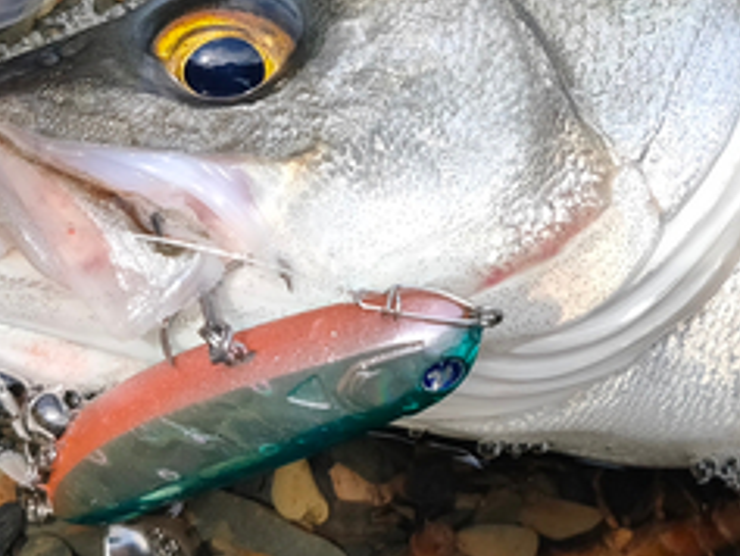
- Need depth of the fishing lure @ <235, 401> from the camera. I need it in cm. Round it.
- 24 cm
- Quick one: depth of point <232, 217>, in cm? Round it.
- 23 cm
- is point <117, 132> closer than 10 cm to the camera
- No
- Estimate the distance that separates point <725, 520> and the fishing lure @ <235, 401>. I need it in cm. Round it.
- 14 cm
- Depth estimate for point <282, 551>, please. I need it in cm. Round it.
- 30 cm
- Estimate the distance between the camera and point <725, 520>. I need it in cm. Round it.
- 33 cm
- Estimate the distance that separates point <282, 551> and point <117, 132>. I need it in cm. Round it.
- 11 cm
